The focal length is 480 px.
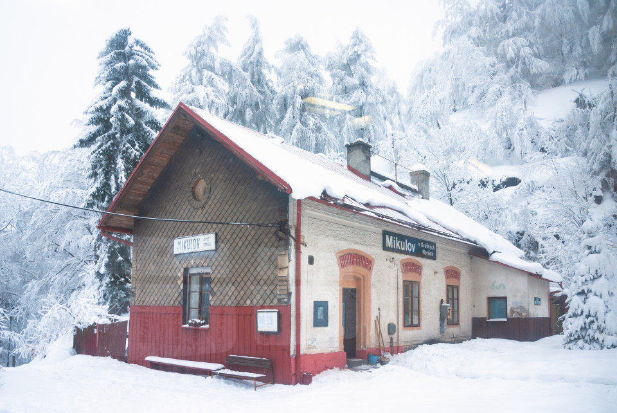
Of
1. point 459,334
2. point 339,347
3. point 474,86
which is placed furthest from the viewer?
point 474,86

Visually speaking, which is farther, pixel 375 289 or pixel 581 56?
pixel 375 289

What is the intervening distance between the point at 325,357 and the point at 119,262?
10795mm

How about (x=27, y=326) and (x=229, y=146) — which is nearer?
(x=229, y=146)

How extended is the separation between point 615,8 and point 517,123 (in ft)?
48.8

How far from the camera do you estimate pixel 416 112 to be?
28438 mm

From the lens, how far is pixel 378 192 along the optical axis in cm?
1464

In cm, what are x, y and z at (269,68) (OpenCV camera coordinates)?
(-239, -847, 2944)

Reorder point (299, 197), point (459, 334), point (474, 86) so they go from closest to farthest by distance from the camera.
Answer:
point (299, 197)
point (459, 334)
point (474, 86)

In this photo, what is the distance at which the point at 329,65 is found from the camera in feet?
99.9

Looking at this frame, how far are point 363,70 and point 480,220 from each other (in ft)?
38.0

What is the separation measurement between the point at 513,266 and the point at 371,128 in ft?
52.2

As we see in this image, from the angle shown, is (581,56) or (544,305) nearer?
(581,56)

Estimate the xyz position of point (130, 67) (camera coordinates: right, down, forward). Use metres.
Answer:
(-6.80, -5.28, 18.27)

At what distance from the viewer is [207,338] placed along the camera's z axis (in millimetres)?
10633

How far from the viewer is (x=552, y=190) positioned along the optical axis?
2061 centimetres

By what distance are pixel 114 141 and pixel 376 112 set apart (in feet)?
56.5

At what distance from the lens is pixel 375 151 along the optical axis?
29125 millimetres

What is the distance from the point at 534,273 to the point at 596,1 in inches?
400

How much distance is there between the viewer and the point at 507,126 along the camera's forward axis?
22.7 metres

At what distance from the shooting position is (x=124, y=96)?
59.7 feet

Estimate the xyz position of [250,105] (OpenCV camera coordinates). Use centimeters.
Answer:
(-344, -601, 2862)

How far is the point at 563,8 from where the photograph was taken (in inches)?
376
